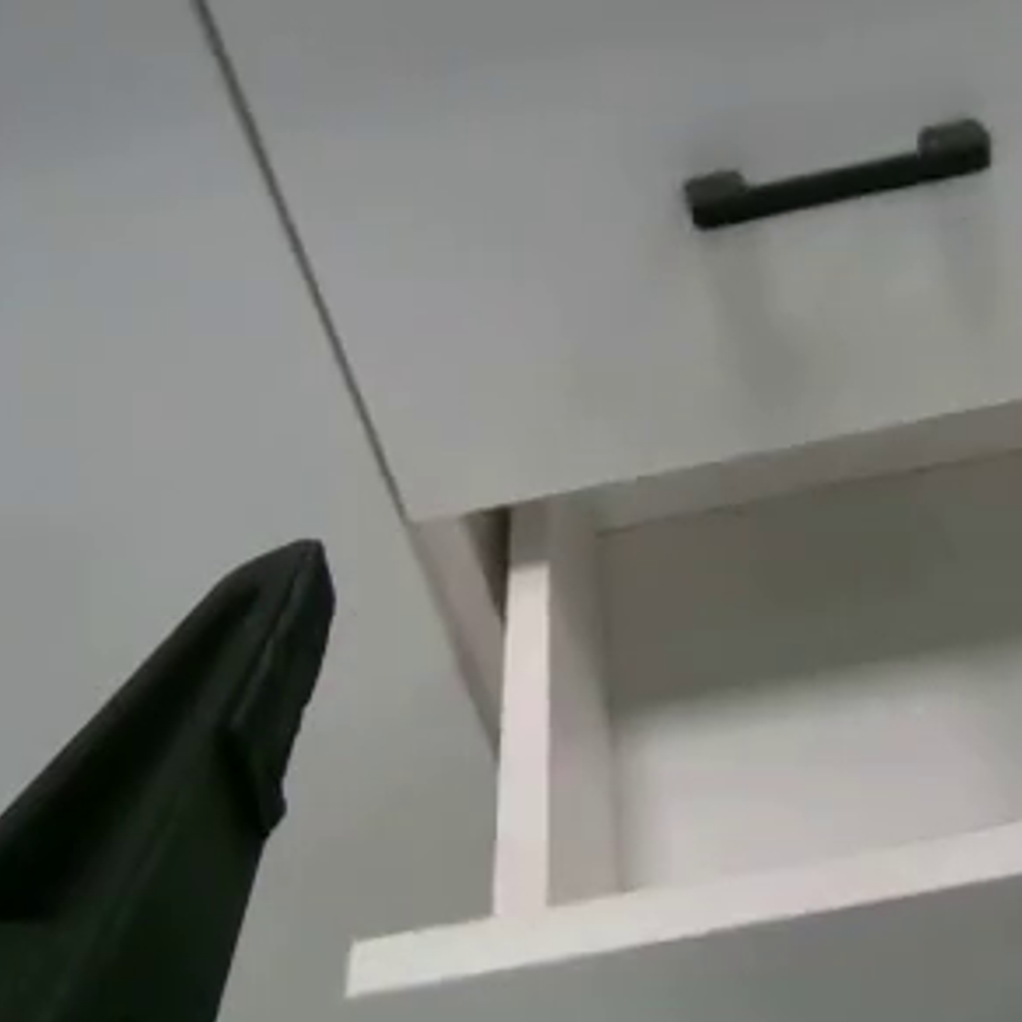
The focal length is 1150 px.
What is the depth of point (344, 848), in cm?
56.1
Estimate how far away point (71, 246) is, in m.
0.382
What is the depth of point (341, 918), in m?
0.592
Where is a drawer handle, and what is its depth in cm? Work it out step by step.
Pixel: (729, 204)
Opposite edges: (686, 206), (988, 142)
Span in the image = √((988 - 686)² + (206 - 142)²) = 309 px
Real span ≈ 10.0 cm
Distance = focal length × real span / span in the image = 1150 × 10.0 / 309 = 37.2 cm
